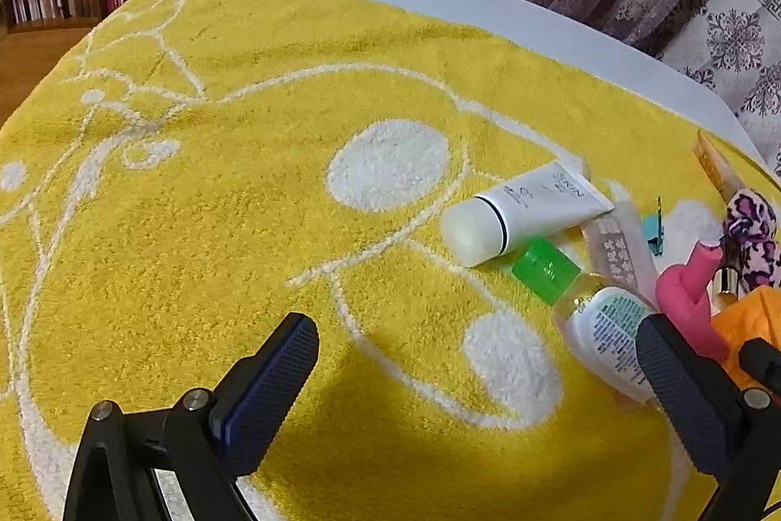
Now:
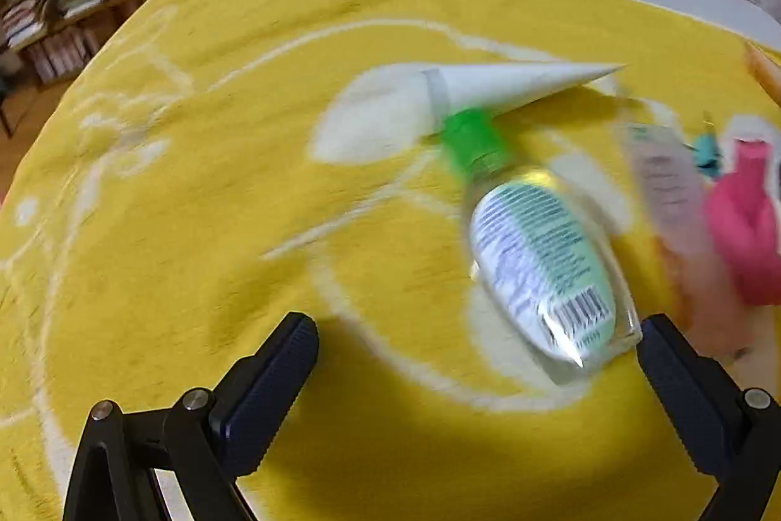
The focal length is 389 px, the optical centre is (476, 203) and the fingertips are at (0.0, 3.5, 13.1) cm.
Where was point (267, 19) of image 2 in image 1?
[282, 39]
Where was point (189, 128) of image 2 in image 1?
[203, 135]
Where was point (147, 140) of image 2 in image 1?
[157, 136]
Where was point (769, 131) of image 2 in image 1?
[708, 215]
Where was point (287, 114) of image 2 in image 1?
[301, 143]
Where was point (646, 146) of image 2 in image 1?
[605, 222]
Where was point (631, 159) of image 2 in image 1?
[591, 233]
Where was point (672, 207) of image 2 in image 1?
[621, 277]
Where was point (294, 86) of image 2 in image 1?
[308, 116]
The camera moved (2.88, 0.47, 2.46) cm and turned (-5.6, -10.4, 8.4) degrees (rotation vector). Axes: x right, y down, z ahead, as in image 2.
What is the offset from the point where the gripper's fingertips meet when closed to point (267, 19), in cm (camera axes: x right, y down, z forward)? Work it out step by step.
Same point in image 1: (282, 39)
Lens distortion: too large to triangulate
Depth by eye ≈ 20.1 cm
Right of the camera ≈ -13.3 cm
Down from the camera ≈ -11.7 cm
From the fingertips = (right, down, depth) - fingertips = (-13.3, -11.7, 20.1) - (0.0, 3.5, 13.1) = (-13.3, -15.2, 7.0) cm
Between the fingers? no
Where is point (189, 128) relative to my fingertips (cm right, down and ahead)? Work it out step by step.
Same point in image 1: (203, 135)
Lens distortion: too large to triangulate
Depth by eye ≈ 14.6 cm
Right of the camera ≈ -13.7 cm
Down from the camera ≈ -3.6 cm
From the fingertips = (right, down, depth) - fingertips = (-13.7, -3.6, 14.6) - (0.0, 3.5, 13.1) = (-13.7, -7.1, 1.5) cm
Between the fingers? no
